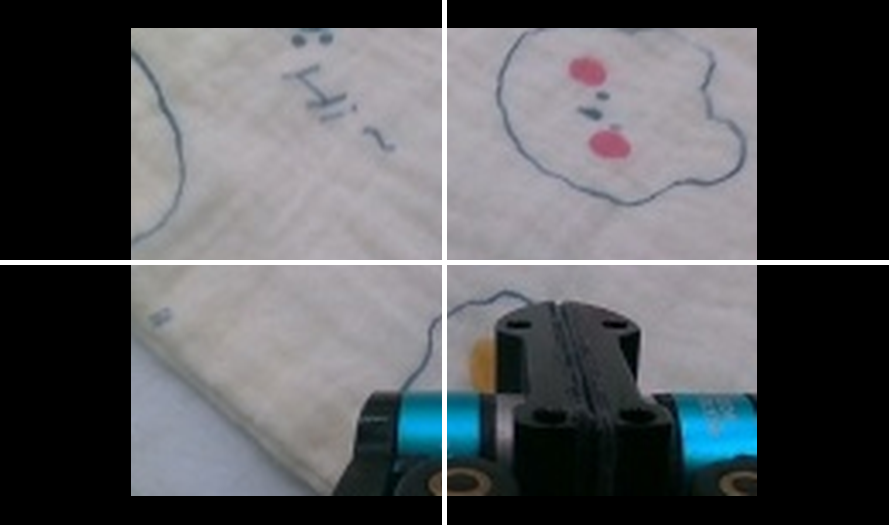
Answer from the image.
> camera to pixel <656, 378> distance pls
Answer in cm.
I'd say 11.7 cm.
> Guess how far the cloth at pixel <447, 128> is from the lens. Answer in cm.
Roughly 15.6 cm from the viewpoint.
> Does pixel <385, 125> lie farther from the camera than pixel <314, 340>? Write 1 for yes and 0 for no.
1
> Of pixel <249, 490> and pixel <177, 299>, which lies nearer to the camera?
Closer: pixel <249, 490>
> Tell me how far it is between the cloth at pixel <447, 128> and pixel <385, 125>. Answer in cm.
Roughly 1.3 cm in a straight line.
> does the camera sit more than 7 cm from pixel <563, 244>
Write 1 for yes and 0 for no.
1
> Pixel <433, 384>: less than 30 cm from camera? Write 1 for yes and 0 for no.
1
